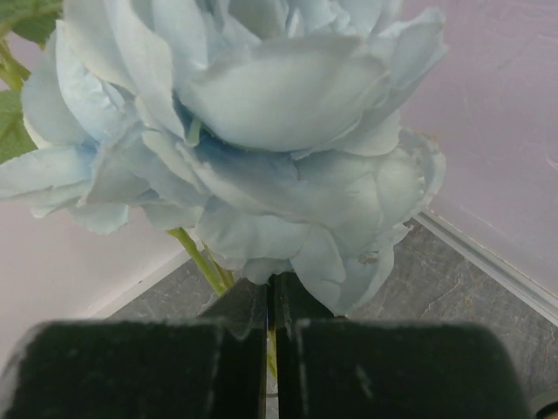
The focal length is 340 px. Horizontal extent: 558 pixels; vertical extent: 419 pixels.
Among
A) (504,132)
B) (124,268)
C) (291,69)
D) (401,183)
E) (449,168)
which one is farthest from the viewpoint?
(124,268)

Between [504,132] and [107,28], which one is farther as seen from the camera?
[504,132]

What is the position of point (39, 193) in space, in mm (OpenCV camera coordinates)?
(-59, -4, 84)

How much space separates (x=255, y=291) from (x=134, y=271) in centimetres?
46.7

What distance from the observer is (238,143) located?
0.248 ft

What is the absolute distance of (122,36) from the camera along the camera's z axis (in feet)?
0.226

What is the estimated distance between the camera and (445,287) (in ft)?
1.343

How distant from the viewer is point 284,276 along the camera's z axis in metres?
0.107

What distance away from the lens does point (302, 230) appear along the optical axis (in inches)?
3.37

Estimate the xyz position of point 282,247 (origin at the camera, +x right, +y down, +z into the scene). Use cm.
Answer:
(0.1, 0.9, 8.6)

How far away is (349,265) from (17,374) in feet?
0.254

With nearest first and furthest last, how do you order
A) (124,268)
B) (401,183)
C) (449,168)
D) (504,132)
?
1. (401,183)
2. (504,132)
3. (449,168)
4. (124,268)

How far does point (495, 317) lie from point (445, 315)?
0.052m

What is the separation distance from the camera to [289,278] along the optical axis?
0.349ft

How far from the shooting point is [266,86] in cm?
6.6

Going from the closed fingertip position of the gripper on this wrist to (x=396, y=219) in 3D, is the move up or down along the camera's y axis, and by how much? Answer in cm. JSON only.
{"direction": "up", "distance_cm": 1.8}

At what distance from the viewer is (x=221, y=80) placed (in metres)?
0.065

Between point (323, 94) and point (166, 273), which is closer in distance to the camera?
point (323, 94)

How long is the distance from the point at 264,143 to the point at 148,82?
0.027 meters

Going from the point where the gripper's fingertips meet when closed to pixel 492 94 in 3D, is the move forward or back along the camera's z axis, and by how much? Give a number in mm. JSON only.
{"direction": "forward", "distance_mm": 173}

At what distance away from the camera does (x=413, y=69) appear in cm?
7.8

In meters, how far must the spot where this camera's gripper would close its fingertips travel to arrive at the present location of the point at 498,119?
0.306

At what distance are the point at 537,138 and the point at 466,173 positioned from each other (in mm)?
100

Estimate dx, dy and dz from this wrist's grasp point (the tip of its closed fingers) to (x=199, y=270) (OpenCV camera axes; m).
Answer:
(-0.114, 0.068, 0.356)

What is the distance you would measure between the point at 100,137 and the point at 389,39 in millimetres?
70

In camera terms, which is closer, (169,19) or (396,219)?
(169,19)

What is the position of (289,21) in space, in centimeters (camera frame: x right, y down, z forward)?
(0.3, -4.0, 7.1)
